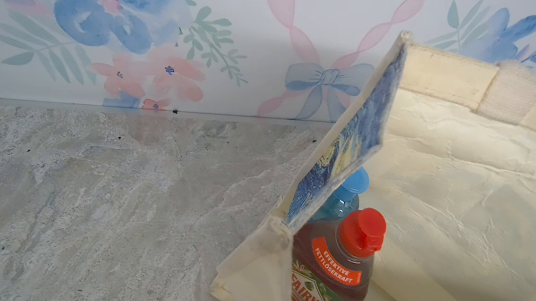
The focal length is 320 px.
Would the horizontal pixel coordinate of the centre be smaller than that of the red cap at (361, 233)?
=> yes
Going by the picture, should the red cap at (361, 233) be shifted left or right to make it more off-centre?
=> right
